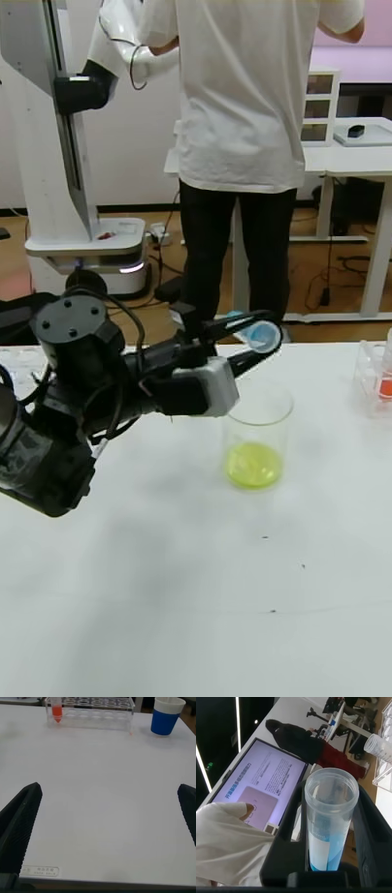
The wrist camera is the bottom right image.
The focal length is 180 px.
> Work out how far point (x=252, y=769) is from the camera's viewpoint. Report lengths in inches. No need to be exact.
Roughly 125 inches
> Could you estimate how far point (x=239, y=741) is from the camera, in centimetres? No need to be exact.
Roughly 552 centimetres
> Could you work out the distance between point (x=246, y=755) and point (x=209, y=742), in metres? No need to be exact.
Roughly 1.98 metres
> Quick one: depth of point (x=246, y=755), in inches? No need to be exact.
Roughly 128 inches
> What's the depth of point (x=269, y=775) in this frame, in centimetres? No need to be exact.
Roughly 320 centimetres
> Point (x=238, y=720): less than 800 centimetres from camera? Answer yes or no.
Yes
